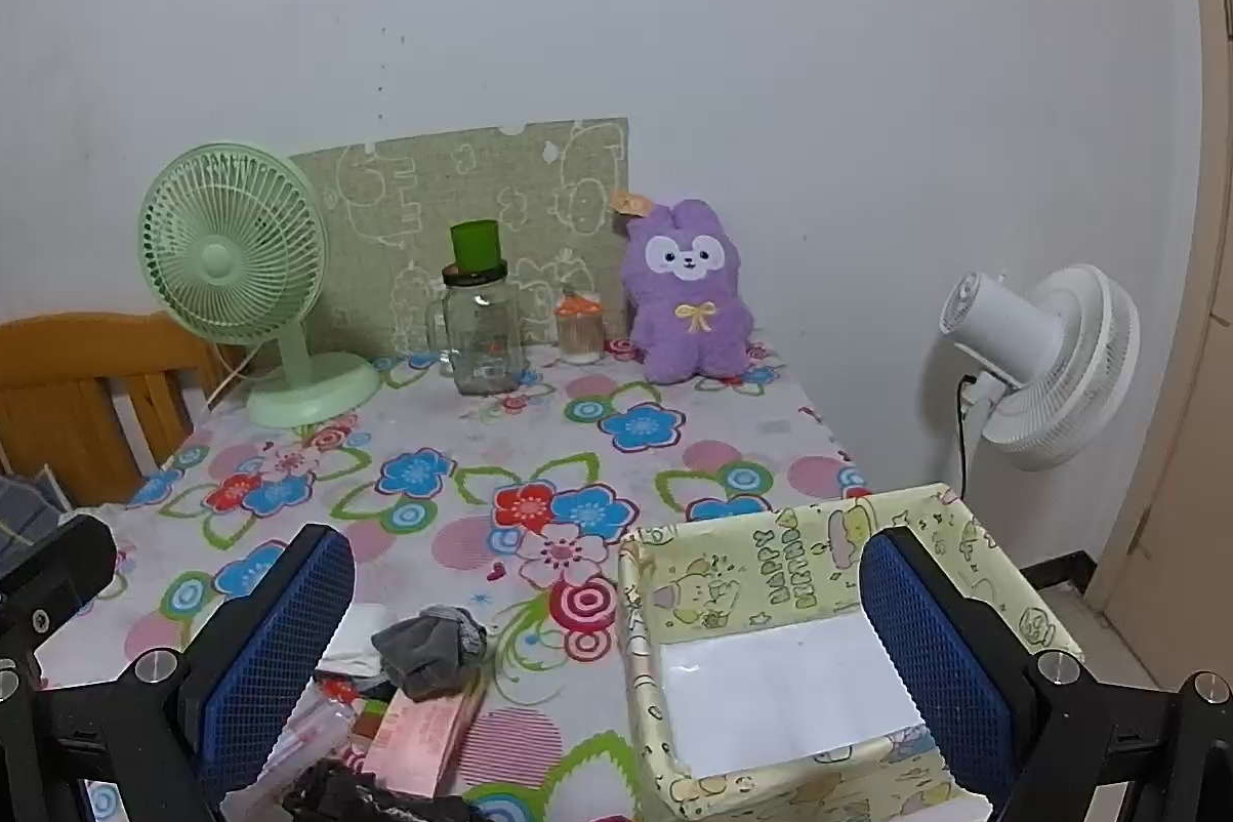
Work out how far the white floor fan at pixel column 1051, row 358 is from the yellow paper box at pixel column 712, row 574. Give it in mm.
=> 622
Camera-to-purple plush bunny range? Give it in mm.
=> 696
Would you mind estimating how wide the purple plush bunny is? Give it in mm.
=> 127
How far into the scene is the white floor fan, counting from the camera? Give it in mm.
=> 664
